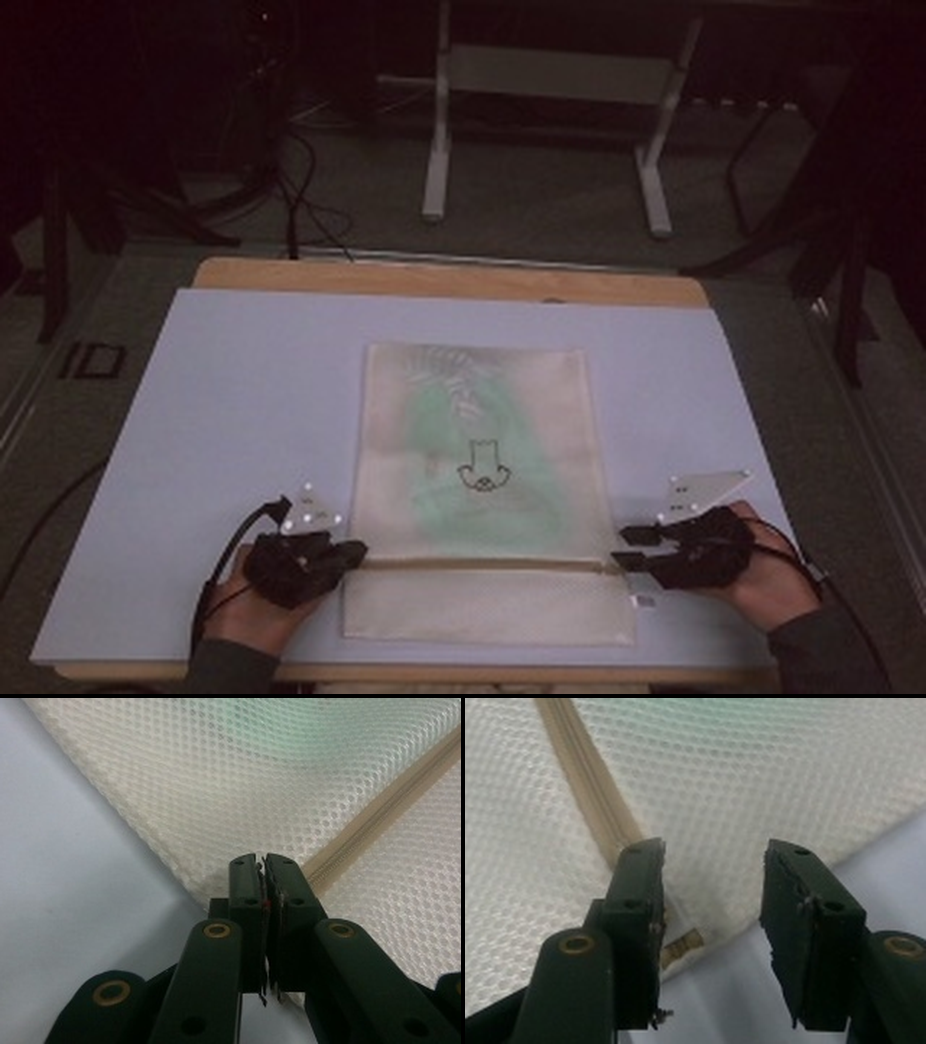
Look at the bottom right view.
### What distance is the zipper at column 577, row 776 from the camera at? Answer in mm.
Depth: 155 mm.

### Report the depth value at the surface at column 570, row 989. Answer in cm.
I'd estimate 6.0 cm.

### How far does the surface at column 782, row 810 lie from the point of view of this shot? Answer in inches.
Around 6.0 in.

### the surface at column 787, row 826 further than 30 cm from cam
no

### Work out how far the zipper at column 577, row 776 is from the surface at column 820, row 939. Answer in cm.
Roughly 11.3 cm.

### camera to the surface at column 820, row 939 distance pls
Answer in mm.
74 mm or so.

